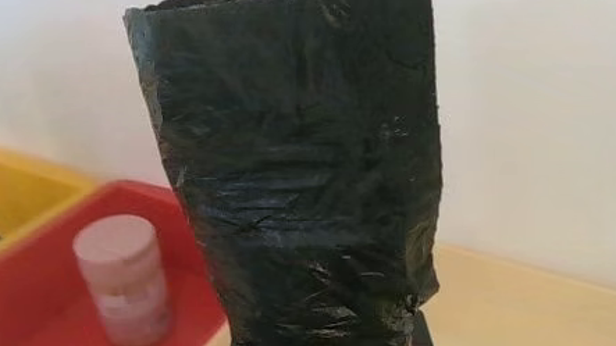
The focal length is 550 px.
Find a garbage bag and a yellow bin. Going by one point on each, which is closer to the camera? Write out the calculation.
Garbage bag: pixel (288, 89), depth ≈ 8.6 cm
Yellow bin: pixel (17, 191), depth ≈ 46.9 cm
Compare the depths: 8.6 < 46.9
Closer: garbage bag
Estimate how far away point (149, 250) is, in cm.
34.0
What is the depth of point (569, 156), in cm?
27.9
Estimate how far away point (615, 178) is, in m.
0.274
